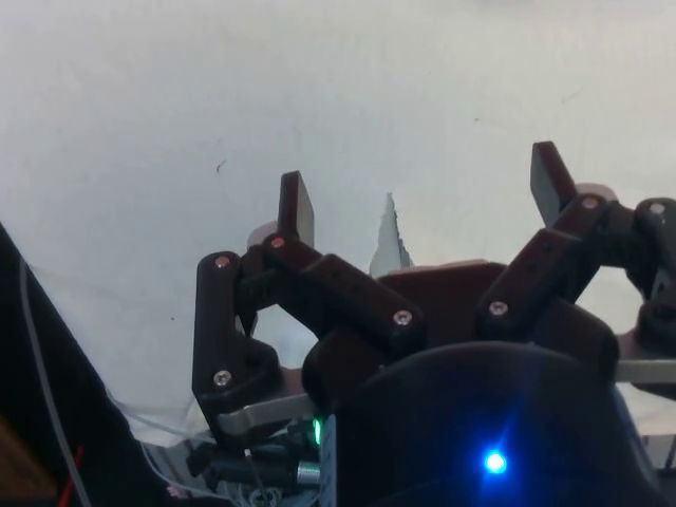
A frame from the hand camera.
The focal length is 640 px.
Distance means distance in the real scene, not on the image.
| measured distance the spot at (88, 421) to the spot at (25, 251) | 55.5 centimeters |
| the spot at (30, 254) distance from viewpoint | 64.6 centimeters |
| the spot at (161, 448) camera depth | 87.8 centimeters |
| depth reading for the spot at (134, 148) | 56.0 centimeters |
| the spot at (474, 126) or the spot at (25, 251) in front | The spot at (474, 126) |
| deeper of the spot at (88, 421) and the spot at (135, 154) | The spot at (88, 421) |
